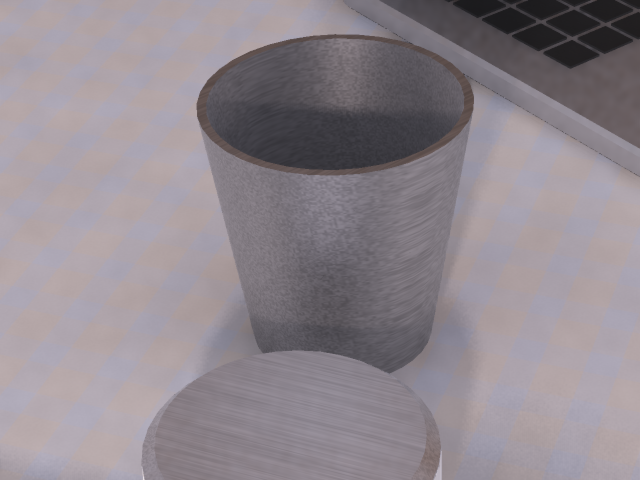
### The surface at x=391, y=418 to the cup at x=344, y=225, how far? (in millimeters)
61mm

### Depth of the surface at x=19, y=17 minus depth of the cup at x=344, y=225? (in millimeters)
265mm

### Where along the depth axis is the surface at x=210, y=429, counting from the camera? (in millimeters)
505mm

### Judging by depth only, is the surface at x=189, y=347 nearer to the viewer than the surface at x=347, y=1?
yes

### how far is the surface at x=588, y=1 from the surface at x=210, y=429 in real life
(in millimeters)
334mm

### does the surface at x=391, y=418 sit further than 260mm away from the lens
yes

### camera to the surface at x=588, y=1 distance pls
(in millimeters)
761mm

